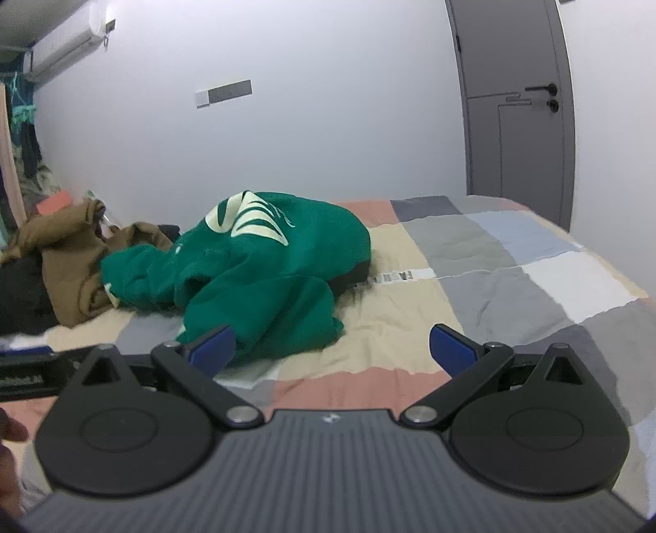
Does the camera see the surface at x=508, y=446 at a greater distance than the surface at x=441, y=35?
no
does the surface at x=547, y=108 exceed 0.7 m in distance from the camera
yes
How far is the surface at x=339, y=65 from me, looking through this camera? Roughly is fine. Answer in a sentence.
The camera is separated from the surface at x=339, y=65 by 1.5 m.
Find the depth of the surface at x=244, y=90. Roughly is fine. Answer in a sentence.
The image puts the surface at x=244, y=90 at a depth of 1.5 m.
